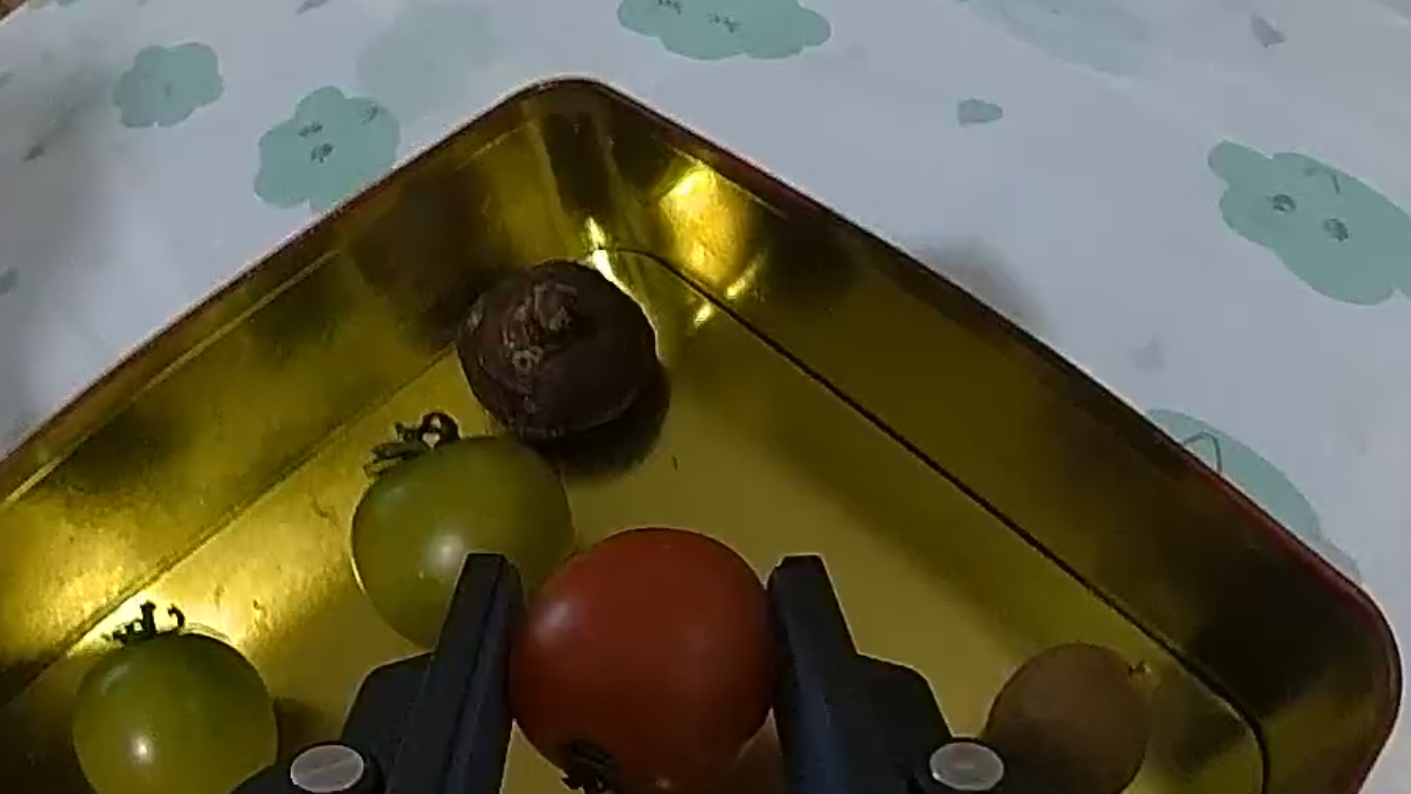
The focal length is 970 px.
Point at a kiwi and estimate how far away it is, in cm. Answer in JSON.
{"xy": [1067, 720], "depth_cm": 11.5}
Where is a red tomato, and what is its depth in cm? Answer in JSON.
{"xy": [646, 657], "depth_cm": 9.9}
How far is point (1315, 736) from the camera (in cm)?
9.7
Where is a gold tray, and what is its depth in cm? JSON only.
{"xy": [269, 275], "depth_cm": 16.4}
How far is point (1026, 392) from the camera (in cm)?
12.5
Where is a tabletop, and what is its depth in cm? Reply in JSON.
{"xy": [1116, 87], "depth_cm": 22.2}
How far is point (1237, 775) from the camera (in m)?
0.118
